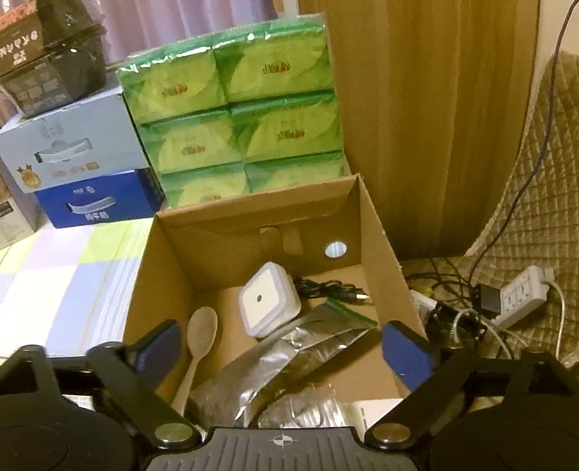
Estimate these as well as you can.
Tell me the distance between the camera and the surface at column 73, row 316. Measure in cm. Number only.

44.3

Based on this photo, what's the distance between the surface at column 488, row 459 and the surface at column 102, row 309 (cm)? Number only.

49.5

Is the surface at column 5, row 48 less than 20 cm from the camera? (Y/N)

N

depth of the surface at column 214, row 382
Measure in cm. Number only.

30.8

